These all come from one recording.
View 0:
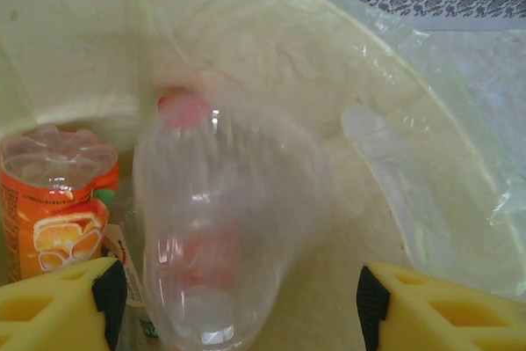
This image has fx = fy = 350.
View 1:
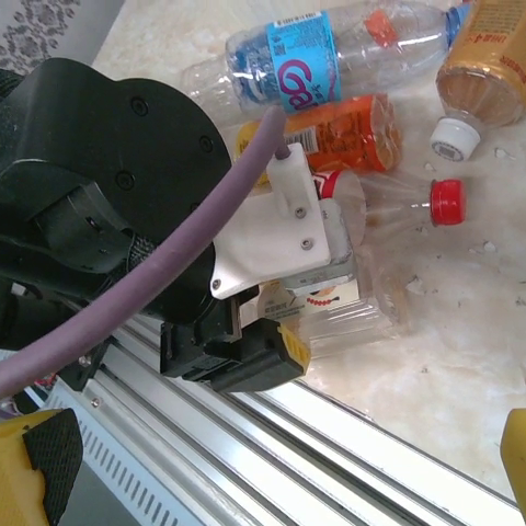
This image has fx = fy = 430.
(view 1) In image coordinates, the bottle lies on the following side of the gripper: right.
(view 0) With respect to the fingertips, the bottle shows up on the left side of the frame.
